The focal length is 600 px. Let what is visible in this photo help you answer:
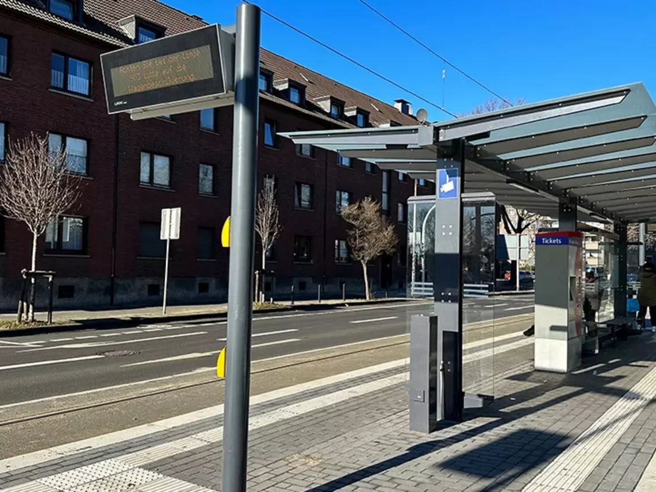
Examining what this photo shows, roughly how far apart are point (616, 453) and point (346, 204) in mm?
32924

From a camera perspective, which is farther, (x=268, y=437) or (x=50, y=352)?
(x=50, y=352)

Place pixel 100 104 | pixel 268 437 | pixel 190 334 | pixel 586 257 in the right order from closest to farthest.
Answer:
pixel 268 437 → pixel 586 257 → pixel 190 334 → pixel 100 104

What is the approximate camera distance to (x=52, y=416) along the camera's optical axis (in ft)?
21.0

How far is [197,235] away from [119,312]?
780 centimetres

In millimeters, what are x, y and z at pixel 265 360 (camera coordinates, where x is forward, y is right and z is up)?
(10425, -1074, -1979)

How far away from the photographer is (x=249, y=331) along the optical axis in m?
3.36

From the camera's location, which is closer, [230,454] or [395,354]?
[230,454]

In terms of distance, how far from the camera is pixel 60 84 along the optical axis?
72.1 ft

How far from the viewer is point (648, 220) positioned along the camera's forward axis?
14.8 metres

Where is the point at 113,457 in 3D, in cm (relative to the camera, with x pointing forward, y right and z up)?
(485, -173, -171)

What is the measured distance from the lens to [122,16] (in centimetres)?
2593

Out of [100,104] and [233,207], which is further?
[100,104]

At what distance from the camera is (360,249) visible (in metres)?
32.7

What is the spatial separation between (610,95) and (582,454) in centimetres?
291

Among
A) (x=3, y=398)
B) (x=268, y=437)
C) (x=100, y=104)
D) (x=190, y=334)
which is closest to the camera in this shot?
(x=268, y=437)

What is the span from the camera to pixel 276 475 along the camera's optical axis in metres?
4.44

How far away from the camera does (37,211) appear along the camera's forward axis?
53.1 ft

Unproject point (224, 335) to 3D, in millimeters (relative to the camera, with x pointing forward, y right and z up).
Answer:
(14541, -2496, -2168)

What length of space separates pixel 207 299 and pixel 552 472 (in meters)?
23.5

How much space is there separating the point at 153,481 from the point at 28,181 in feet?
49.6

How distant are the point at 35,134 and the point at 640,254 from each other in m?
20.2

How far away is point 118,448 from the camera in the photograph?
5.12m
